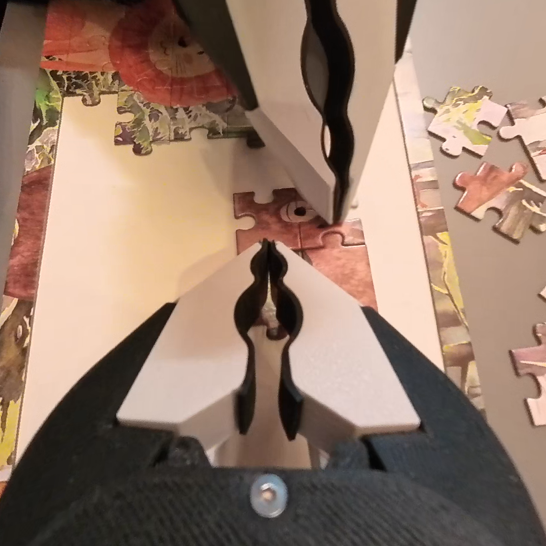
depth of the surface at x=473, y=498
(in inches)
2.1 in.
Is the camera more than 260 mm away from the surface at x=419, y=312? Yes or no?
No.
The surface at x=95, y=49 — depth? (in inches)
7.5 in.
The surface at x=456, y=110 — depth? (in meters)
0.176 m.
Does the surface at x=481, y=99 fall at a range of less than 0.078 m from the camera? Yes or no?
No.
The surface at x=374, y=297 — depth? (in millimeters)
151 mm.
